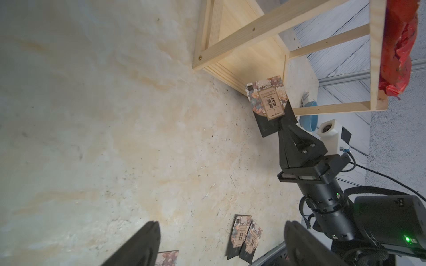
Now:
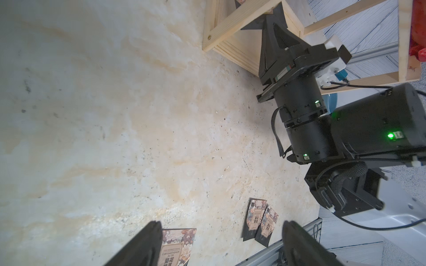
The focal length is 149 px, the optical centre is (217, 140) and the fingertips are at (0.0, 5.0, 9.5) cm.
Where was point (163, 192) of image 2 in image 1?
[145, 214]
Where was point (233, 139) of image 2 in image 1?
[220, 156]
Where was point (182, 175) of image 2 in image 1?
[166, 195]
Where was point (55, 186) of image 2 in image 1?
[18, 215]
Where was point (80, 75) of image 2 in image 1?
[58, 92]
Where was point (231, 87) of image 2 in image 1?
[220, 105]
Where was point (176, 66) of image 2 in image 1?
[165, 84]
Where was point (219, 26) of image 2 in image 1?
[210, 48]
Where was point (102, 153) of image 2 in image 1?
[78, 175]
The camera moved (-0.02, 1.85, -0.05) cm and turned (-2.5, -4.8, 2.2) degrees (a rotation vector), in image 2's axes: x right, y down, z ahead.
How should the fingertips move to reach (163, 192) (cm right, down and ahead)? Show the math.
In image 1: (145, 214)
Lens distortion: small, but non-square pixels can throw off triangulation
Estimated depth ~ 21.7 cm
Right of the camera ~ -7.9 cm
Down from the camera ~ 7.1 cm
Offset = (right, down, depth) - fingertips = (-7.9, 7.1, 21.7) - (0.0, 5.0, 9.5) = (-7.9, 2.1, 12.2) cm
Between the fingers? no
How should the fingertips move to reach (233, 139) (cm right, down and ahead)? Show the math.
In image 1: (220, 156)
Lens distortion: small, but non-square pixels can throw off triangulation
Estimated depth ~ 30.1 cm
Right of the camera = (x - centre x) * depth / focal length = (233 - 217) * 30.1 / 149 = 3.2 cm
Down from the camera = (y - centre y) * depth / focal length = (139 - 140) * 30.1 / 149 = -0.2 cm
Offset = (right, down, depth) - fingertips = (3.2, -0.2, 30.1) - (0.0, 5.0, 9.5) = (3.2, -5.2, 20.6) cm
Between the fingers? no
